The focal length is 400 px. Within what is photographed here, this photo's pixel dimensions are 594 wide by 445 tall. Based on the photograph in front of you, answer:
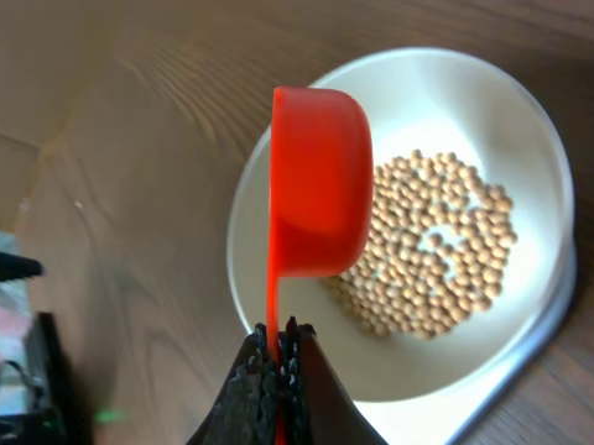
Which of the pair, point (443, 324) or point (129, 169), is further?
point (129, 169)

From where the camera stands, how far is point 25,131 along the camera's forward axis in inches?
30.25

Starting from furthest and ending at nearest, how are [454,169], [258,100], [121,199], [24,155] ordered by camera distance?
[24,155] → [121,199] → [258,100] → [454,169]

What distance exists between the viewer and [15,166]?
2.603 feet

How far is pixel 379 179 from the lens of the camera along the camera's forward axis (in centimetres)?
25.4

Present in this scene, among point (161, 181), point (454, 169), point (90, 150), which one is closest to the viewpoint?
point (454, 169)

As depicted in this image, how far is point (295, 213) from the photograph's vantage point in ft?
0.332

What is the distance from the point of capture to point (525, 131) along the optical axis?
0.169 meters

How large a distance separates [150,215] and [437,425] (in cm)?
39.3

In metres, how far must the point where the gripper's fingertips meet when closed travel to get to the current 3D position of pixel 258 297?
0.134

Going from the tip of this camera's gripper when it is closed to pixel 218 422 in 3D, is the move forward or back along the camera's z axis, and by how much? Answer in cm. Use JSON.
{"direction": "back", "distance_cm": 3.3}

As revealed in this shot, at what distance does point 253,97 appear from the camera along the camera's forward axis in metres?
0.420

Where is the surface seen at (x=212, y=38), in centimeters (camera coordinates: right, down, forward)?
(-10.9, -23.4, 50.2)

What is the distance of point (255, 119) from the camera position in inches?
16.05

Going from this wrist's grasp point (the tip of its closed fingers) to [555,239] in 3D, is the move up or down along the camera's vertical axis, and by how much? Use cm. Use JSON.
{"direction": "up", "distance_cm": 2.9}

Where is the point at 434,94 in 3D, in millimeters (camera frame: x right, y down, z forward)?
(68, -63, 203)

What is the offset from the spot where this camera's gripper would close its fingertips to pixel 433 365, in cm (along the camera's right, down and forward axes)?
(6.9, 3.1, 9.3)

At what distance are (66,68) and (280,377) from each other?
87.5cm

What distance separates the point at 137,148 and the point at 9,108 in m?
0.395

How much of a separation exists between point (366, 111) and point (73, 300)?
533 millimetres

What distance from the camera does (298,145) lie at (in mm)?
103

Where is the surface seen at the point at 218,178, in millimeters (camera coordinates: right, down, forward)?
(-84, -47, 422)

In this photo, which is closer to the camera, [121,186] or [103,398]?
[103,398]

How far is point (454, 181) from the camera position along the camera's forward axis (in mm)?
224

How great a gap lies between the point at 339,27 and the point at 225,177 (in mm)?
179

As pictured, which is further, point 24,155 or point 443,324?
point 24,155

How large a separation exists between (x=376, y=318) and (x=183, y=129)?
361 mm
